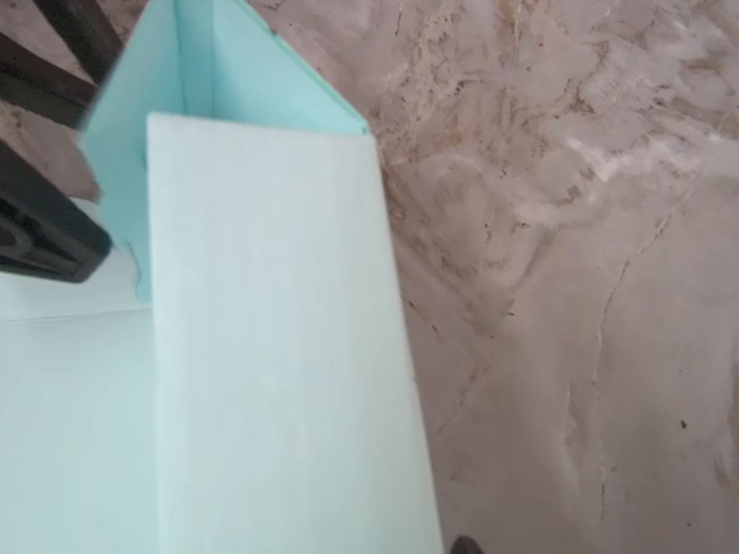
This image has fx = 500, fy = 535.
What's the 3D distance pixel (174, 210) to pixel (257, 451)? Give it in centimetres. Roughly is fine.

3 cm

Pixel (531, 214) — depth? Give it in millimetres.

223 mm

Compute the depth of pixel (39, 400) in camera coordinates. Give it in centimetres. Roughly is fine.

15 cm

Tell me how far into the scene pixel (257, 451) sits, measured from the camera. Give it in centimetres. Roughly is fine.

7 cm

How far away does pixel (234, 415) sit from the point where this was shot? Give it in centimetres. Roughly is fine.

7 cm

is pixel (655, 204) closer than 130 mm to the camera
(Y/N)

N

